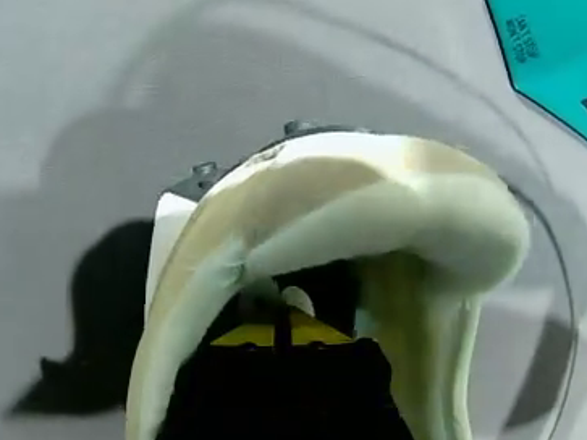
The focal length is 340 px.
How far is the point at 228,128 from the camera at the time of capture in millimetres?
153

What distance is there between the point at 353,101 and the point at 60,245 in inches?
6.48

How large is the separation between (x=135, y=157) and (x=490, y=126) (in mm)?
245

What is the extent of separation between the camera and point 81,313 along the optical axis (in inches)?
4.78

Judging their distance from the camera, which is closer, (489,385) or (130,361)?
(130,361)

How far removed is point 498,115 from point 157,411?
29.0 cm

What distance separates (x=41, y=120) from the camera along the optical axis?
12.0cm

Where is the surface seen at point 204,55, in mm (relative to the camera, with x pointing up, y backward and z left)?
(81, -152, 44)

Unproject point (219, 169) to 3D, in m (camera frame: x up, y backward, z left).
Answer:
(0.022, -0.148, 0.033)

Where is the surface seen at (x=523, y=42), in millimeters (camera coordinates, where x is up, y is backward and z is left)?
(154, -230, -213)

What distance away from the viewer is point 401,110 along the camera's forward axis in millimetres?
193

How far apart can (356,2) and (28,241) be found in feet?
0.772

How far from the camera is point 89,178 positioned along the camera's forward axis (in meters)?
0.128

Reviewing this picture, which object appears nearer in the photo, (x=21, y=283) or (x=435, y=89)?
(x=21, y=283)

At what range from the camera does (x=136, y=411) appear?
0.220 ft

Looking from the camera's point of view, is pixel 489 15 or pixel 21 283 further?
pixel 489 15

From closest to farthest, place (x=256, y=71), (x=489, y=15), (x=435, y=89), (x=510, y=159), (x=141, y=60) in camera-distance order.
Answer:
(x=141, y=60), (x=256, y=71), (x=435, y=89), (x=510, y=159), (x=489, y=15)

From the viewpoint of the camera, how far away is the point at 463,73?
0.734 feet

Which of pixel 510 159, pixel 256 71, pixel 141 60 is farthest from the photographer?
pixel 510 159

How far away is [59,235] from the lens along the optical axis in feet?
0.396

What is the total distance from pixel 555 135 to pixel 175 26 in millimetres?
363

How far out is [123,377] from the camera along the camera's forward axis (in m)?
0.125

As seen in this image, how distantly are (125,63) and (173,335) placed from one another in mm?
134
